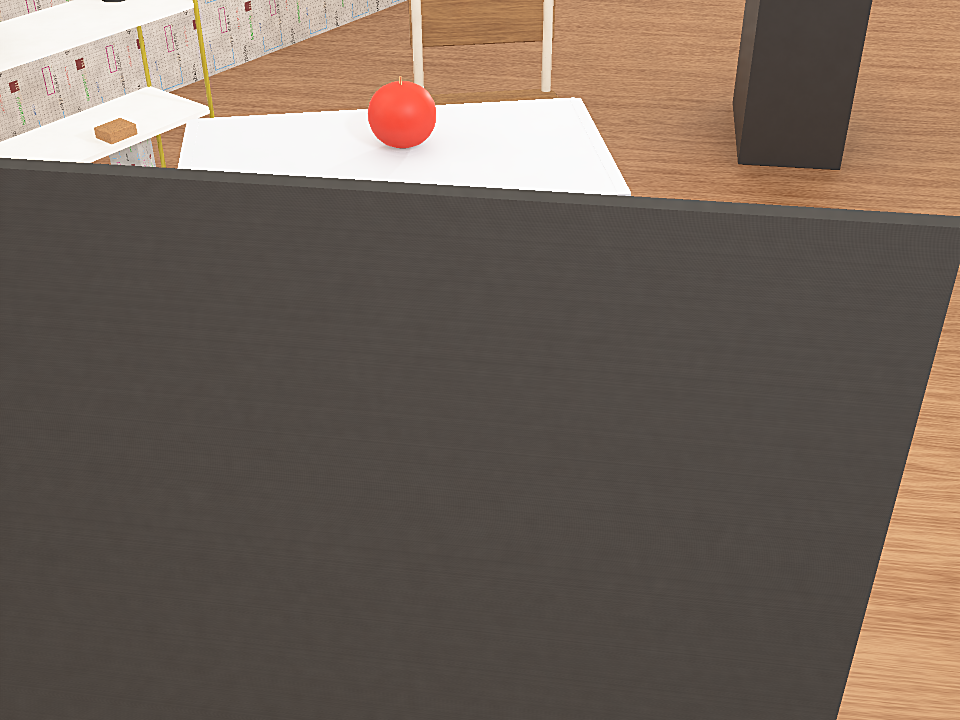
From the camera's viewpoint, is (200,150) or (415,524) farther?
(200,150)

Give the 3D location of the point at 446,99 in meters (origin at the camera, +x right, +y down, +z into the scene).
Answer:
(-0.099, -0.768, 3.367)

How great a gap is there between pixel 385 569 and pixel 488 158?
50.3 centimetres

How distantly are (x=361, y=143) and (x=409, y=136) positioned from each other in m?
0.079

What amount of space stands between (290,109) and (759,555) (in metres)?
3.717

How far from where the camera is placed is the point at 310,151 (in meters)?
1.387

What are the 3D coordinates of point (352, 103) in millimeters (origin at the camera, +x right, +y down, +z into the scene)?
(-506, -1018, 4533)

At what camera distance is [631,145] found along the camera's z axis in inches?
165.05

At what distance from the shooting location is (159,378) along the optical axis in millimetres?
1093

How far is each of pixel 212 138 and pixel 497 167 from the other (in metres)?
0.364

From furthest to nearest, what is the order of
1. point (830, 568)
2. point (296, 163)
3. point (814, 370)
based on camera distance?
point (296, 163) → point (830, 568) → point (814, 370)

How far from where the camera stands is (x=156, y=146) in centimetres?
420.8

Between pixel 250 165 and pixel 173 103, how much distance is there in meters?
1.392

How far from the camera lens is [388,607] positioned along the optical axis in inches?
48.40

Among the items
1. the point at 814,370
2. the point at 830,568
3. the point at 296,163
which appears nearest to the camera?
the point at 814,370

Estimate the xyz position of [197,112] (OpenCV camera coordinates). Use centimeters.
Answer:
(-63.9, -56.0, 258.5)

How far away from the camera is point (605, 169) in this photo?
4.398 feet

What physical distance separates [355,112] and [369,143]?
100mm

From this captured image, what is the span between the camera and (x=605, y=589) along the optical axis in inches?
45.92

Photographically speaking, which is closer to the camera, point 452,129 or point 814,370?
point 814,370

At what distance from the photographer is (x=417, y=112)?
1.345 m

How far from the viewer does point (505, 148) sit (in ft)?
4.562

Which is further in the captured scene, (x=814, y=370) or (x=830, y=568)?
(x=830, y=568)
